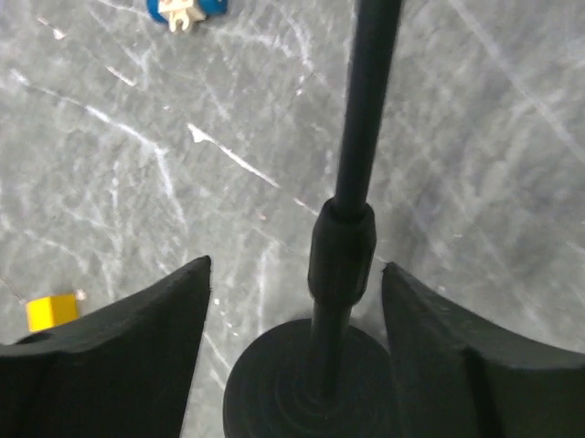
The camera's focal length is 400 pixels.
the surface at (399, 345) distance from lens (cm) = 11.4
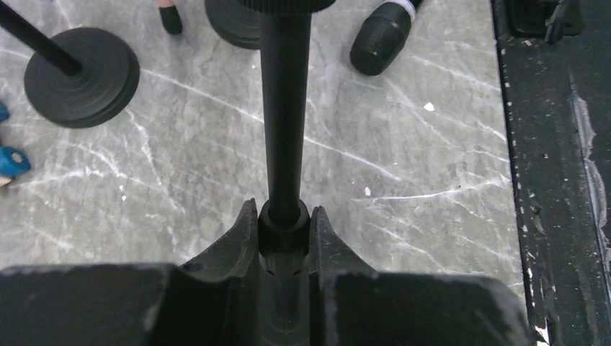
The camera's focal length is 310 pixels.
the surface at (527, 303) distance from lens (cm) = 26.0
